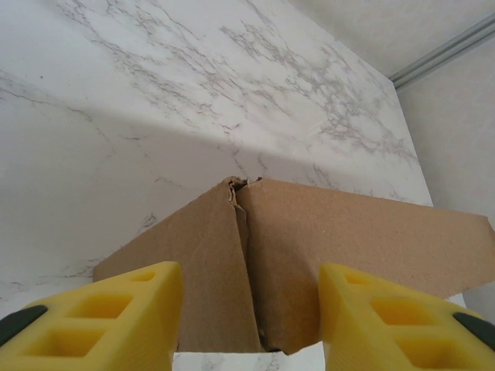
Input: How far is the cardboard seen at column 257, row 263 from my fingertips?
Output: 6 mm from the fingertips.
